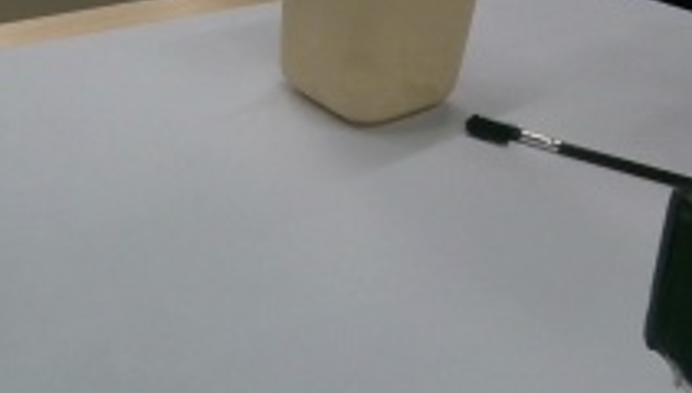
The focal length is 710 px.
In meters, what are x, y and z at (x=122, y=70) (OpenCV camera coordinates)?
(-0.134, -0.076, 0.411)

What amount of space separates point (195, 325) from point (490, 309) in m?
0.110

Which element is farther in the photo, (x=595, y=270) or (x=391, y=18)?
(x=391, y=18)

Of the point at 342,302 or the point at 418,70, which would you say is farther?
the point at 418,70

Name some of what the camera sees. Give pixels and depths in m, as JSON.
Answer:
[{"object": "cream square cup", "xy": [382, 1], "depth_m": 0.342}, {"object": "black brush", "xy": [595, 158], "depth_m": 0.381}]

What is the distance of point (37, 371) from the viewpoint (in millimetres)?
220

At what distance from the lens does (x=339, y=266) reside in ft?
0.935

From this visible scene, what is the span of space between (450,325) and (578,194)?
0.123 meters

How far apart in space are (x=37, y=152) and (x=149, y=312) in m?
0.126

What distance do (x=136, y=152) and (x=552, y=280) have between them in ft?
0.638

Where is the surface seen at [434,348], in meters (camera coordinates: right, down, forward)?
(0.029, 0.052, 0.255)

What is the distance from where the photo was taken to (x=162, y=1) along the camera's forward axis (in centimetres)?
57.7

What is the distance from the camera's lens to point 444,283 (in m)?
0.285

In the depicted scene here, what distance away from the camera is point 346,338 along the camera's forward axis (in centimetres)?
25.2

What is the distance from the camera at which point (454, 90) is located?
0.438 m

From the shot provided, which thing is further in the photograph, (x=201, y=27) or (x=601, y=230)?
(x=201, y=27)

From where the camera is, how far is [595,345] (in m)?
0.268

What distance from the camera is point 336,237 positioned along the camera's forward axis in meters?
0.301
